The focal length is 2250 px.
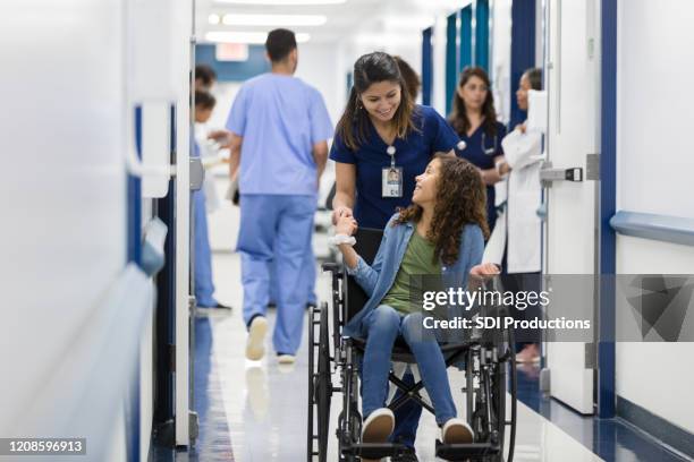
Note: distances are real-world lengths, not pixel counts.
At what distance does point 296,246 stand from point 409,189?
442 cm

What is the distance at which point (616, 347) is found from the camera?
28.6ft

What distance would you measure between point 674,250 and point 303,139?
3.97 metres

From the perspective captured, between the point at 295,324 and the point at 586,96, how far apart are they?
3001mm

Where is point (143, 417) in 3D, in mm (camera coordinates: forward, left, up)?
(6246, 566, -519)

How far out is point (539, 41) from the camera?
13.5 m

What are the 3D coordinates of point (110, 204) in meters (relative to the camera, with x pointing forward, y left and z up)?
(3.96, 0.42, 0.05)

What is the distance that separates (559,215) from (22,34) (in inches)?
285

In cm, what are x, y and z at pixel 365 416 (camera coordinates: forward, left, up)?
(597, -5, -49)

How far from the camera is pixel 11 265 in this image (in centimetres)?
213

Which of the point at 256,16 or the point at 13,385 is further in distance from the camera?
the point at 256,16

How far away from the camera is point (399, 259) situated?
6246 millimetres

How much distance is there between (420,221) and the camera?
20.7 ft

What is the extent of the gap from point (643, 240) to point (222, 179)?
21.7m

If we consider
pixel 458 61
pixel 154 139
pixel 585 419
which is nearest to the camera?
pixel 154 139

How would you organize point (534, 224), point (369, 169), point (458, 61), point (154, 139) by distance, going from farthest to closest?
point (458, 61), point (534, 224), point (369, 169), point (154, 139)

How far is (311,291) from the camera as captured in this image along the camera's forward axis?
47.6 ft

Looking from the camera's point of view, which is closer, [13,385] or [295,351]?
[13,385]

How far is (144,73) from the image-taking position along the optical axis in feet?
10.4

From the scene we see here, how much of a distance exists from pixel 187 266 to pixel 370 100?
1155 mm

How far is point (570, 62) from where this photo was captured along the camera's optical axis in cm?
912

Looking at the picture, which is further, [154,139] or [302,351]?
[302,351]

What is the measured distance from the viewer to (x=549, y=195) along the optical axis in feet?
31.5
